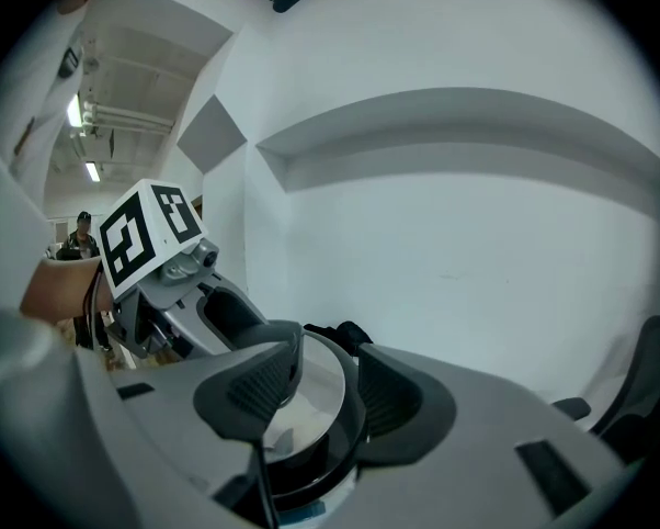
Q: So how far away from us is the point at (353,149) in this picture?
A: Approximately 476 millimeters.
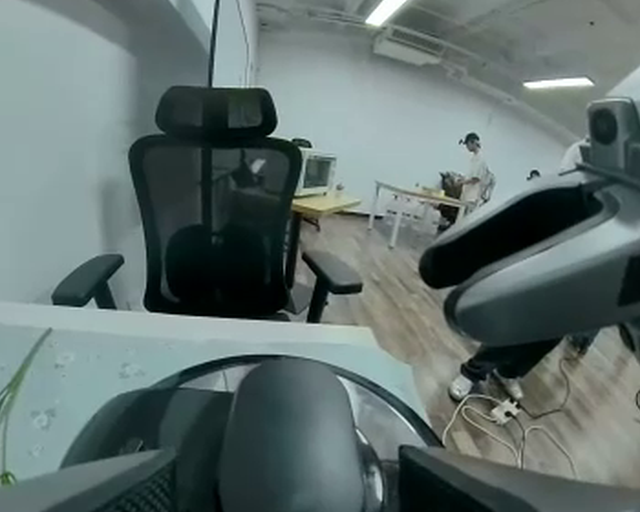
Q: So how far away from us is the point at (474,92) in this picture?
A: Approximately 4832 millimeters.
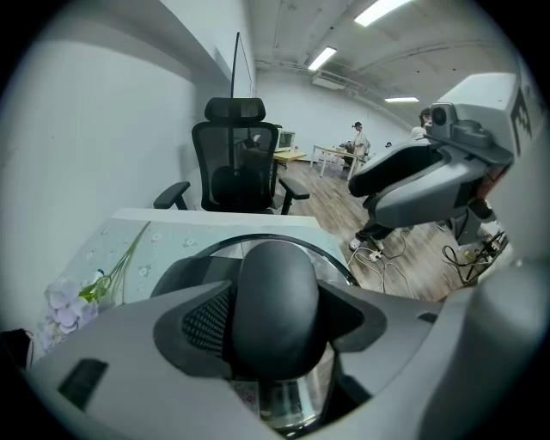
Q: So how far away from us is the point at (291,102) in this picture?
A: Approximately 3490 millimeters.
